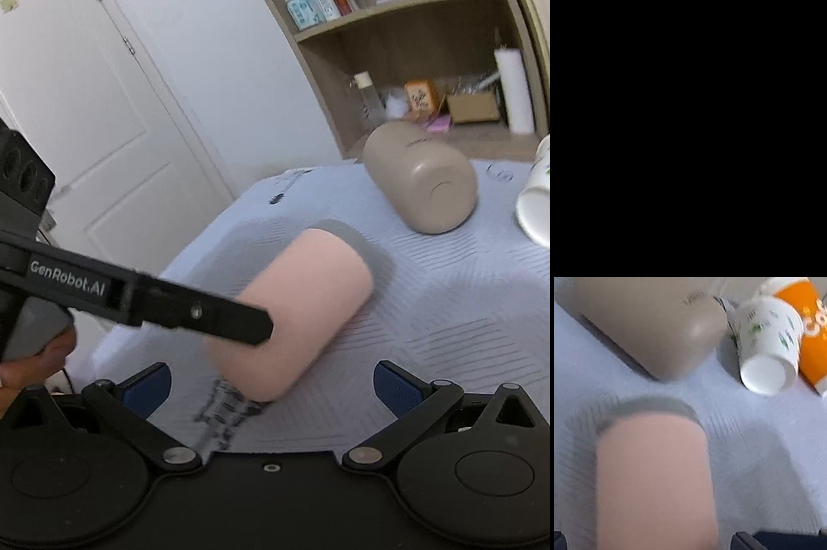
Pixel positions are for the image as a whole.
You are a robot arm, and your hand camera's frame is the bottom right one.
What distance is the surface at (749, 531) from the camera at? approx. 246 millimetres
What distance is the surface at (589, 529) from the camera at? approx. 193 millimetres
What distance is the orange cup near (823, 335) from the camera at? approx. 385 millimetres
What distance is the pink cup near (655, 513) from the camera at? approx. 151 millimetres
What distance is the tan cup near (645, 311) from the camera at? approx. 252 millimetres
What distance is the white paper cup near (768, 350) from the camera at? approx. 318 millimetres
